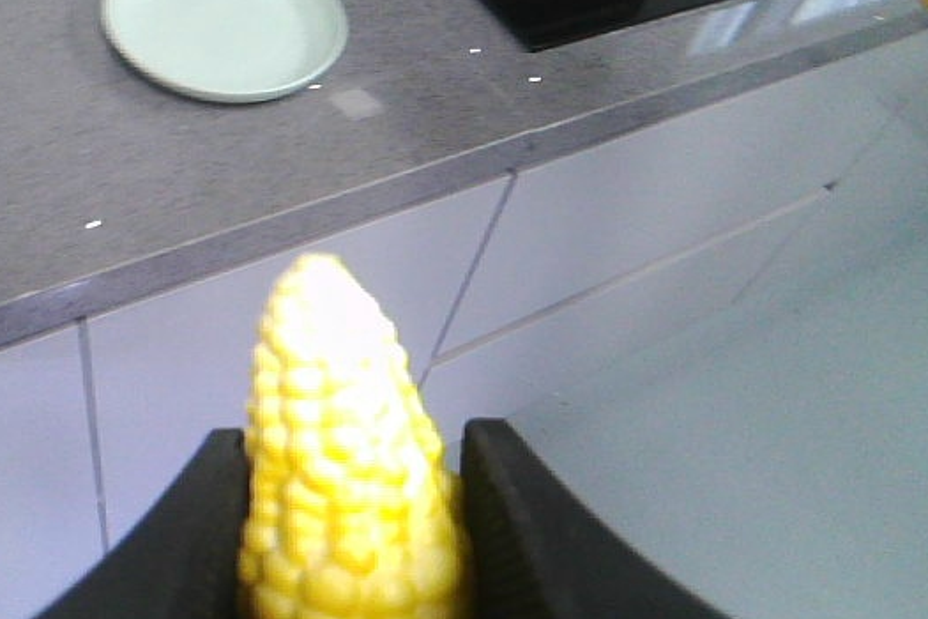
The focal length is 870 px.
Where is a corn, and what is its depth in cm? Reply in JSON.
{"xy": [352, 566], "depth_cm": 8.5}
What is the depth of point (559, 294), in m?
1.103
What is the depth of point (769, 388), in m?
1.712
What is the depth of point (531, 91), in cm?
77.7
